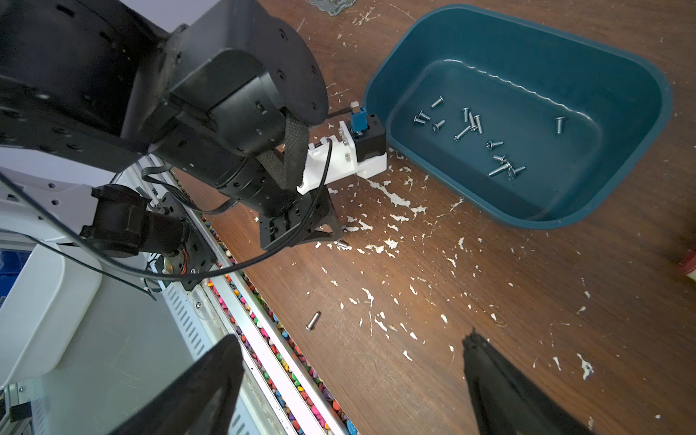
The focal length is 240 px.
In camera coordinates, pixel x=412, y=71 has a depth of 32.7 cm.
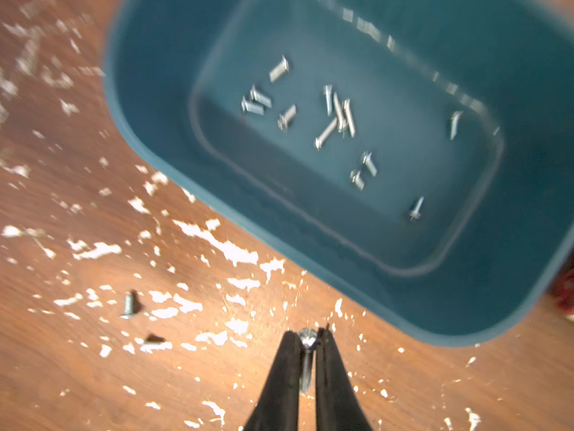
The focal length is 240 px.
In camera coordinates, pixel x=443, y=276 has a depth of 16.7 cm.
